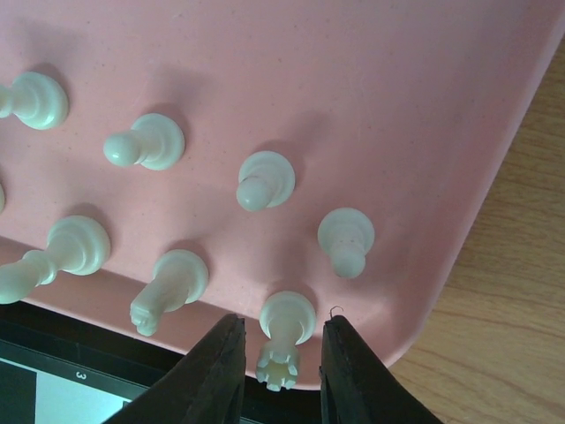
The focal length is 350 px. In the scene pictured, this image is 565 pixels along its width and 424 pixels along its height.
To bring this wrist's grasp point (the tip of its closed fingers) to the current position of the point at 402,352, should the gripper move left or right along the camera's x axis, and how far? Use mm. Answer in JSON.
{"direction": "right", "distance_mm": 32}

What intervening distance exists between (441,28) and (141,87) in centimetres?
8.1

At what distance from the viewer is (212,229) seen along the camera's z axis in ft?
0.35

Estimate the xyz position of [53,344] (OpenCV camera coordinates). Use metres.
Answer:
(-0.076, 0.044, 0.113)

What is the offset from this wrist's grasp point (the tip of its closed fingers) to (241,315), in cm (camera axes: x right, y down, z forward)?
(-1.5, 0.1, 2.0)

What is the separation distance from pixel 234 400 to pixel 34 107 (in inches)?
3.70

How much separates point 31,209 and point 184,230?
54 mm

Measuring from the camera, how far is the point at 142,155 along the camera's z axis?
87 mm

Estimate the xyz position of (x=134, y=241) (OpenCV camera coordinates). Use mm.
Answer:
(-48, 10, 112)

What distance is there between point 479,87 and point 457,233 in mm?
37

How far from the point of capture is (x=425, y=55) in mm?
86

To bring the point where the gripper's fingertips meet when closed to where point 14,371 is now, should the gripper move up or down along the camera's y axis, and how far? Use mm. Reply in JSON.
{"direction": "down", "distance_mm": 21}

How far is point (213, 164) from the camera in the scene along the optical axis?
0.10 meters

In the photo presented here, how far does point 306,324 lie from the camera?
0.10m

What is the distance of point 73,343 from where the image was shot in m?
0.11

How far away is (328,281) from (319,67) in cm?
6.2

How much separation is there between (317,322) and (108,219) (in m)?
0.07

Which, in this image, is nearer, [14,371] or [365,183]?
[365,183]

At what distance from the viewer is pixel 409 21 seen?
0.08 metres

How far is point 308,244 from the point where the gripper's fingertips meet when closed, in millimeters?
26

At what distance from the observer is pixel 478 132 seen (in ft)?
0.29

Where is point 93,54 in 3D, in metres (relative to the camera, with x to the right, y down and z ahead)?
(-0.054, -0.044, 0.097)

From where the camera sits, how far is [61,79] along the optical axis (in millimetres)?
100

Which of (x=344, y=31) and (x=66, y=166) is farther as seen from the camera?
(x=66, y=166)
